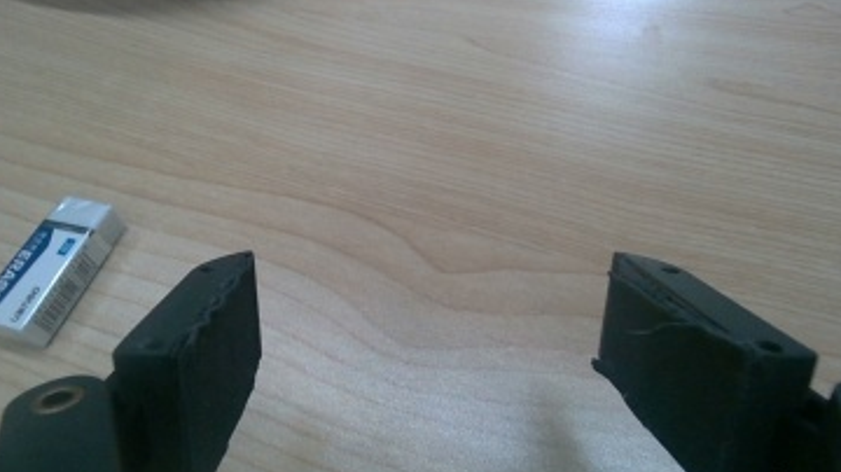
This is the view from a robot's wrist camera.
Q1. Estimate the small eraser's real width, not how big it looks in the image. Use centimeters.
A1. 2 centimetres

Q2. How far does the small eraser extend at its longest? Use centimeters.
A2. 4 centimetres

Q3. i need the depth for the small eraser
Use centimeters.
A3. 14 centimetres

